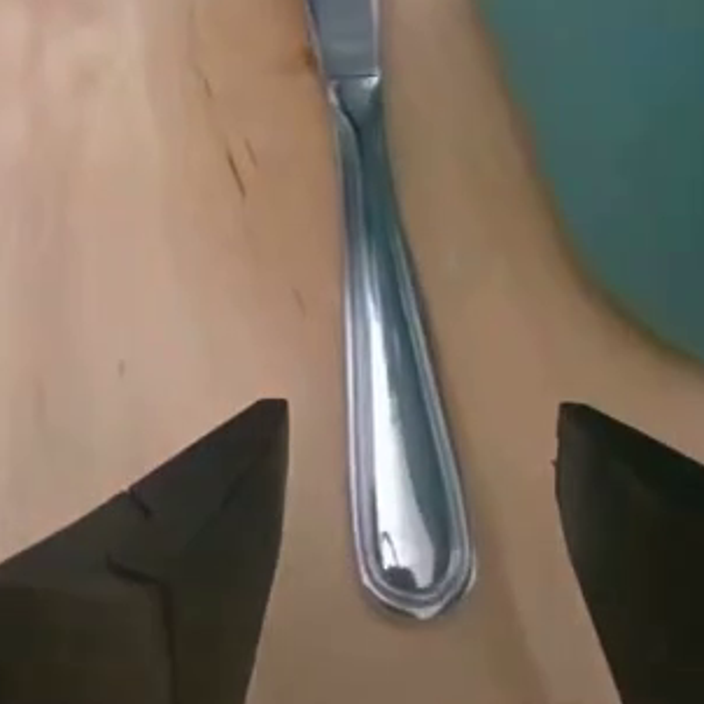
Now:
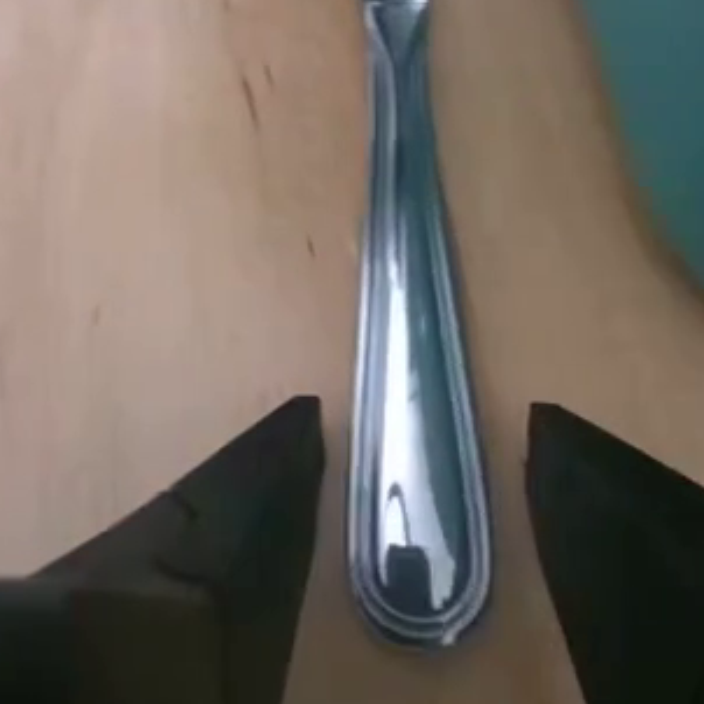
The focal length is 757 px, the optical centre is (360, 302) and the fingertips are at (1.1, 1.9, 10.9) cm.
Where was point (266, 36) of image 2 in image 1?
[243, 115]
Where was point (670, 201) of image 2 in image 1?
[601, 236]
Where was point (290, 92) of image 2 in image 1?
[269, 165]
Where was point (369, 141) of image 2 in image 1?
[341, 204]
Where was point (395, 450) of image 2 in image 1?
[384, 463]
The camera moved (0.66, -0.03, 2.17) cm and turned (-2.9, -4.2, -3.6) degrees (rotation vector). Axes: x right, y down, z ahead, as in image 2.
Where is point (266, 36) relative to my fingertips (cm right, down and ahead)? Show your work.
Match in image 1: (243, 115)
Lens distortion: small
With the camera's turn undone = (243, 115) rotated by (2.9, 4.2, 3.6) degrees = (311, 70)
Shift in x = 311 - 266 = 45 px
Pixels from centre = 311 - 360 = -49 px
Depth = (focal length * move right - pixels from centre * move ahead) / shift = (757 * 0.66 - (-49) * 2.17) / 45 = (499.62 - (-106.33)) / 45 = 605.95 / 45 = 13.5 cm
Right of the camera = (x - centre x) * depth / focal length = (266 - 360) * 13.5 / 757 = -1.7 cm
Down from the camera = (y - centre y) * depth / focal length = (36 - 302) * 13.5 / 757 = -4.7 cm
Offset = (right, down, depth) - fingertips = (-1.7, -4.7, 13.5) - (1.1, 1.9, 10.9) = (-2.8, -6.6, 2.6) cm
Would the fingertips close on that exact spot? no
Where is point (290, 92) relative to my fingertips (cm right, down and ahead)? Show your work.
Match in image 1: (269, 165)
Lens distortion: small
With the camera's turn undone = (269, 165) rotated by (2.9, 4.2, 3.6) degrees = (334, 122)
Shift in x = 334 - 290 = 44 px
Pixels from centre = 334 - 360 = -26 px
Depth = (focal length * move right - pixels from centre * move ahead) / shift = (757 * 0.66 - (-26) * 2.17) / 44 = (499.62 - (-56.42)) / 44 = 556.04 / 44 = 12.6 cm
Right of the camera = (x - centre x) * depth / focal length = (290 - 360) * 12.6 / 757 = -1.2 cm
Down from the camera = (y - centre y) * depth / focal length = (92 - 302) * 12.6 / 757 = -3.5 cm
Offset = (right, down, depth) - fingertips = (-1.2, -3.5, 12.6) - (1.1, 1.9, 10.9) = (-2.3, -5.4, 1.7) cm
Would the fingertips close on that exact spot? no
